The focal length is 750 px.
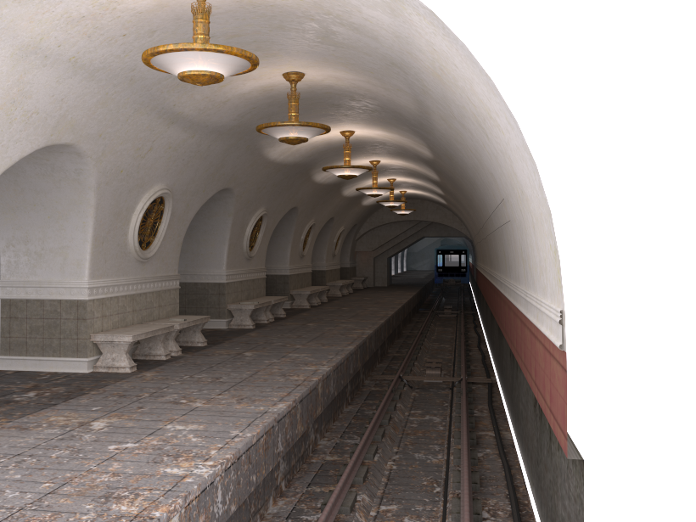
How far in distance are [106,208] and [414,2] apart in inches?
249

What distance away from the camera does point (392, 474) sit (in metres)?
9.46

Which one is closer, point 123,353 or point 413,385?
point 123,353

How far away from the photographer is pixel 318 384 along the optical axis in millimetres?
9639

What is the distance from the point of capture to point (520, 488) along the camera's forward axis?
855 cm

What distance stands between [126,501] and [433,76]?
4.59 m

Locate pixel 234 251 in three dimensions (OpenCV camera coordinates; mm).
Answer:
(-2486, -205, 16437)

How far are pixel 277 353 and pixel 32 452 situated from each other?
619cm

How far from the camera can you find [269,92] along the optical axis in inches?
428

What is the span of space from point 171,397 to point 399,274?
48.8 meters

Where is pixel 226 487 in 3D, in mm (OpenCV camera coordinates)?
(-942, 1751, 5843)

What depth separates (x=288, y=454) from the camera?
8.60 meters

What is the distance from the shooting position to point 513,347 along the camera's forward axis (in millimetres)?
9927

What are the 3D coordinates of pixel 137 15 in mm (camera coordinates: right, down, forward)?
(-2004, -2340, 7051)

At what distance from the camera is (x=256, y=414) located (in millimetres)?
7477

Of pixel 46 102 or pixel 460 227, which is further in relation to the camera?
pixel 460 227

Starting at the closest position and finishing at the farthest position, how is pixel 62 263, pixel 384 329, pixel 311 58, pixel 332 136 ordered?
pixel 311 58, pixel 62 263, pixel 332 136, pixel 384 329

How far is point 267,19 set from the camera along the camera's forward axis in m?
7.66

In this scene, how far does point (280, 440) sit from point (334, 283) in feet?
66.3

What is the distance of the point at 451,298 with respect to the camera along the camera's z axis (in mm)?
46170

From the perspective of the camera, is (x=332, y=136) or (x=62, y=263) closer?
(x=62, y=263)

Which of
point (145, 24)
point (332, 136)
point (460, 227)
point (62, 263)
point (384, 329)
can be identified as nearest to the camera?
point (145, 24)

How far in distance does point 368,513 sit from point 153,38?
17.9ft
